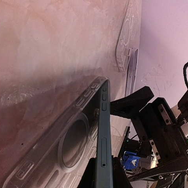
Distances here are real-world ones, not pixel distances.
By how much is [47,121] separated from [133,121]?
0.180m

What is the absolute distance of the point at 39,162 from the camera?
0.231ft

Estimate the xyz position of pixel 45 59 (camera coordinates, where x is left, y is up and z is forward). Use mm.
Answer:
(27, 19, 71)

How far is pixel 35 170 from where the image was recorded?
6.8cm

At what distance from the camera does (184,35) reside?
48.3 cm

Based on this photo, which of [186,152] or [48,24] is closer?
[48,24]

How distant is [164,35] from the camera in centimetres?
52.3

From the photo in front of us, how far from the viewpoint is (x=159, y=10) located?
481 millimetres

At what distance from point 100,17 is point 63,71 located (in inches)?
3.00

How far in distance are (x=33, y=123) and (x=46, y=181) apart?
46 millimetres

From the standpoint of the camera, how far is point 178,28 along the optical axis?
481 millimetres

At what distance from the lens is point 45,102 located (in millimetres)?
78

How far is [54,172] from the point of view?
90 millimetres

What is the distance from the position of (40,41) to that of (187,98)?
0.545ft

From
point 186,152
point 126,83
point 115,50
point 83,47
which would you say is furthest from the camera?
point 126,83

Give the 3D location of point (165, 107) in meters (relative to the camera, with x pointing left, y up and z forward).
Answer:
(-0.115, -0.021, 0.201)

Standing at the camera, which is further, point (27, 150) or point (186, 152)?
point (186, 152)

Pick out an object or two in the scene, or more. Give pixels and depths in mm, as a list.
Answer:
- case (68, 146): 104 mm
- phone (104, 135): 85 mm
